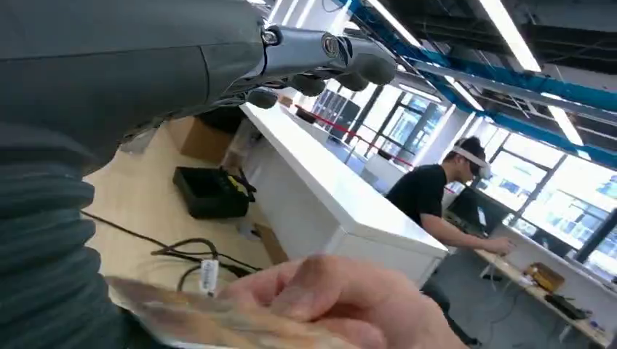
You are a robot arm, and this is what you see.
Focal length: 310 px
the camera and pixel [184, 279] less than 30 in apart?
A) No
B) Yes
B
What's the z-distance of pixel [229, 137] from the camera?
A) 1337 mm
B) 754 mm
B
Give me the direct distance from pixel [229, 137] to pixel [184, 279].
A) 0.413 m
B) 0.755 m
A
